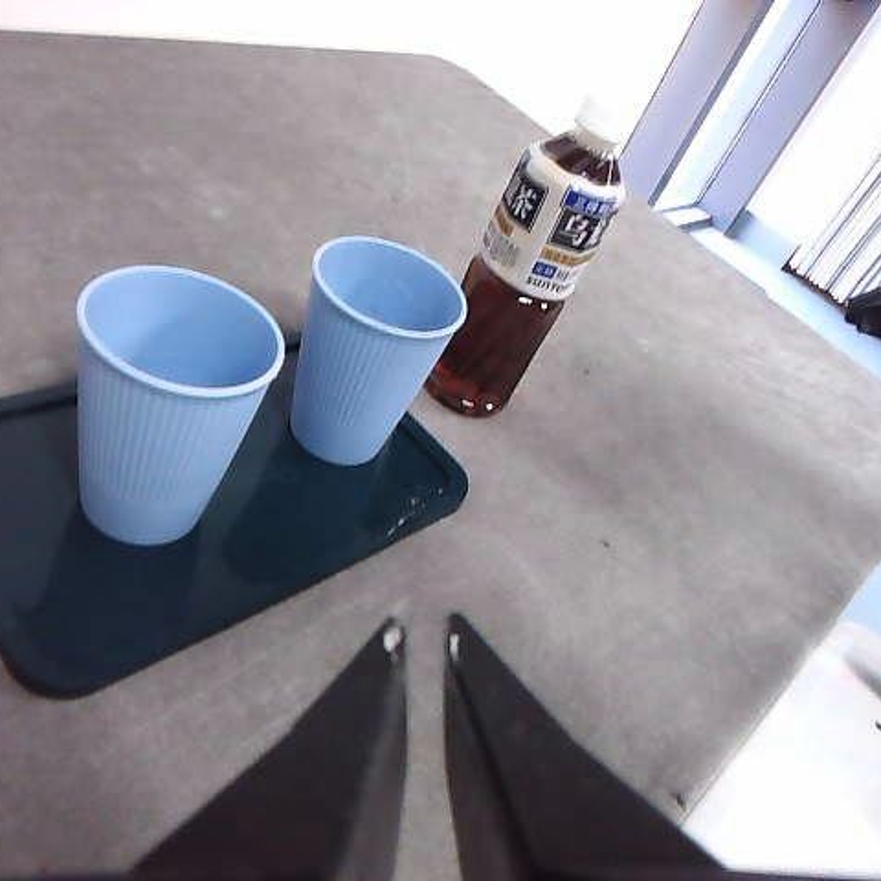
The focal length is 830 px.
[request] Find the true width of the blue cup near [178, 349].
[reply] Around 7.3 cm.
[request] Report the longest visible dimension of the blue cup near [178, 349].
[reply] Around 12.4 cm.
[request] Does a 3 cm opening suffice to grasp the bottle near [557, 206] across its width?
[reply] No.
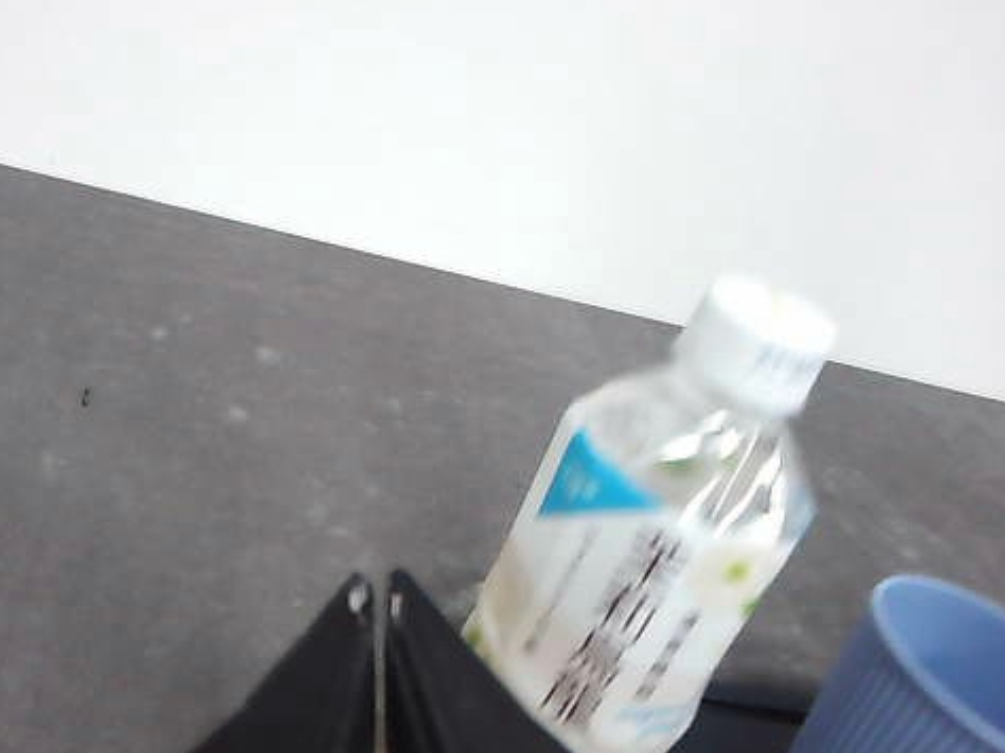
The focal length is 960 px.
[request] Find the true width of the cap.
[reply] Around 3.0 cm.
